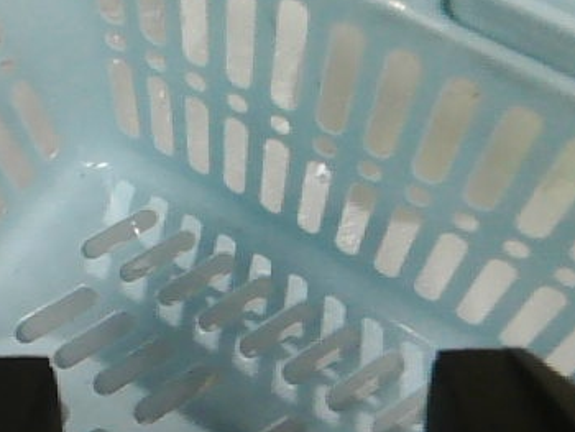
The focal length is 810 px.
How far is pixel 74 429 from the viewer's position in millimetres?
335

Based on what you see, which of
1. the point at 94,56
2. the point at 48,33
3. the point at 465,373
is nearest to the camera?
the point at 465,373

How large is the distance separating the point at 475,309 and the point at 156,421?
0.455ft

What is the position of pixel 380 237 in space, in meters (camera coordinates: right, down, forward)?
(0.037, 0.008, 0.327)

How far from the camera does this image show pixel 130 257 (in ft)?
1.214

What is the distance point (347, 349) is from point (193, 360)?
6.7 centimetres

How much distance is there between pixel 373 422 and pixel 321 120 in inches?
5.30

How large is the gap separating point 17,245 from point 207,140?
0.340ft

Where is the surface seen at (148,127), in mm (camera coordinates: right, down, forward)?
(-62, -39, 355)

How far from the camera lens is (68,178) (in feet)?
1.239

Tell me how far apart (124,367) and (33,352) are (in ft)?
0.131

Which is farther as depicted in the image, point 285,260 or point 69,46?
point 285,260

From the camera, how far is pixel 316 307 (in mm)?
363

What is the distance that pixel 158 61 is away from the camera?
1.012 ft

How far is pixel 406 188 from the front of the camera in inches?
11.44

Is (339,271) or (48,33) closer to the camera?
(48,33)

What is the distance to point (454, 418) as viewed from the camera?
0.104 meters

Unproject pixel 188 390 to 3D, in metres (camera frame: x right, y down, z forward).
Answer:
(-0.042, 0.074, 0.345)

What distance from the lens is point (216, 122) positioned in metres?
0.323

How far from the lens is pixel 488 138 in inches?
9.84

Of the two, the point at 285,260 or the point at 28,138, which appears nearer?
the point at 28,138

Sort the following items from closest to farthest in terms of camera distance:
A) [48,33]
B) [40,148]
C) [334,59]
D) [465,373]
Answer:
1. [465,373]
2. [334,59]
3. [48,33]
4. [40,148]

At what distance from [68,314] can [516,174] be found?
7.99 inches
